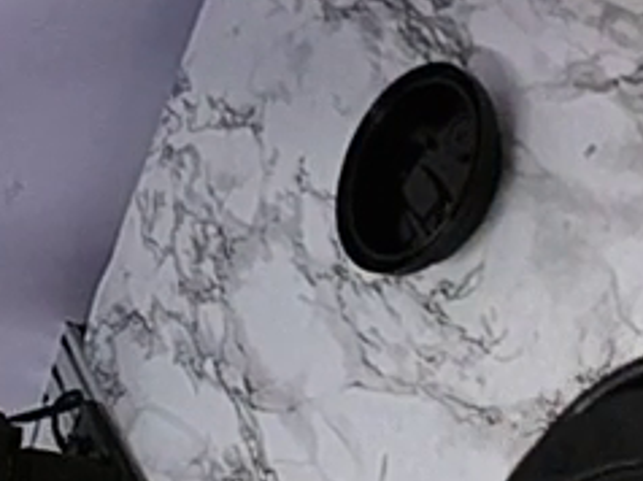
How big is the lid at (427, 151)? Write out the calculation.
True size ≈ 8.5 cm
Edges: (388, 270), (455, 68)
Size in the image = √((455 − 388)² + (270 − 68)²) = 213 px
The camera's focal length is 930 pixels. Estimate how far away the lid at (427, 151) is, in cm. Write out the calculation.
Distance = focal length × true size / size in the image = 930 × 8.5 / 213 = 37.1 cm
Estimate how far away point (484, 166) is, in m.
0.348
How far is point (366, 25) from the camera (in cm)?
48.3
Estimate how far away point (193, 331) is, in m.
0.555
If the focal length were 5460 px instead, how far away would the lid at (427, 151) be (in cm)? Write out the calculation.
Distance = focal length × true size / size in the image = 5460 × 8.5 / 213 = 217.9 cm
